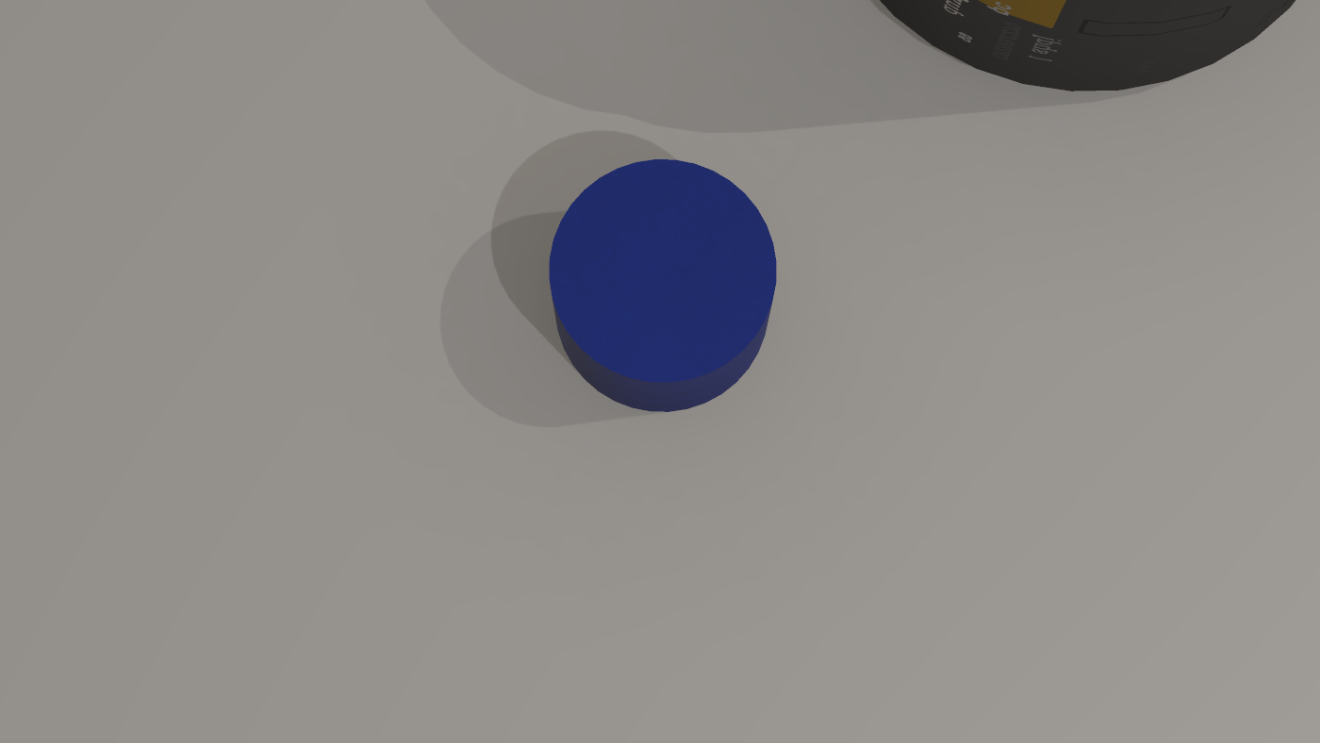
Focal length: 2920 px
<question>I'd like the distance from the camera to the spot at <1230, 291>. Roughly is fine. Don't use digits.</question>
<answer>forty-five centimetres</answer>
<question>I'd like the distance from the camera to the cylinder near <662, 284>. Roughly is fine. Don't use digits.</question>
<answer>forty-two centimetres</answer>
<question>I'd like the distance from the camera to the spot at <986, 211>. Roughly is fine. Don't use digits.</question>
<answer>forty-five centimetres</answer>
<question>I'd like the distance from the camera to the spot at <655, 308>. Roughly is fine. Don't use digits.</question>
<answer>forty-two centimetres</answer>
